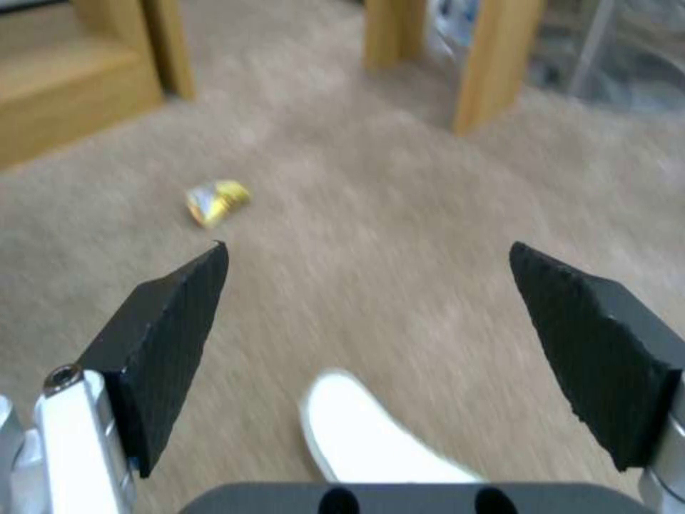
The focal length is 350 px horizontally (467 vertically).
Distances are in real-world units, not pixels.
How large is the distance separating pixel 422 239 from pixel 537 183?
30.8 cm

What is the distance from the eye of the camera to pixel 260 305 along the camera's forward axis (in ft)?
1.739

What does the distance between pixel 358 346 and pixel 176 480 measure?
25.5 cm

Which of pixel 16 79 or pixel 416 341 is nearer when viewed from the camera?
pixel 416 341

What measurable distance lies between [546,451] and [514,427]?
39 millimetres

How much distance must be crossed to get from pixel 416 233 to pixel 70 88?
713mm

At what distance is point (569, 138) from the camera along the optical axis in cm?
85.0

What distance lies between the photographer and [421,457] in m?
0.369

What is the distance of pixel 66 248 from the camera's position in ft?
1.817

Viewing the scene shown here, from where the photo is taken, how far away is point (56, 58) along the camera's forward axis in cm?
72.0

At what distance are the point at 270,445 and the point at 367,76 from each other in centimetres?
82.6

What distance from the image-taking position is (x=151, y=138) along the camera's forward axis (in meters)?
0.754

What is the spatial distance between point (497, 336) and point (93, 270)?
2.060ft

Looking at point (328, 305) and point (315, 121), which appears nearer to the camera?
point (328, 305)

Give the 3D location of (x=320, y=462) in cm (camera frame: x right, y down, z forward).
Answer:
(-2.6, 16.1, 36.1)

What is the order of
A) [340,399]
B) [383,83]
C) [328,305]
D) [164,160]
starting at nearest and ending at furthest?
[340,399]
[328,305]
[164,160]
[383,83]

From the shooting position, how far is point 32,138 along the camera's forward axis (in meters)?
0.656

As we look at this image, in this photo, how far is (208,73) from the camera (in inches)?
37.50

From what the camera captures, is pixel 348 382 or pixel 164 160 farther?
pixel 164 160

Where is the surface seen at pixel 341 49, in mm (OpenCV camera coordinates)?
(-10, -505, 1111)

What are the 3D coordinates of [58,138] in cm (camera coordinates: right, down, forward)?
(-57.6, -18.1, 68.7)

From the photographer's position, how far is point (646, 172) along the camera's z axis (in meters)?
0.774

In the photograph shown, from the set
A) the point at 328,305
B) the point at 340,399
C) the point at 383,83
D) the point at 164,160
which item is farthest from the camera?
the point at 383,83
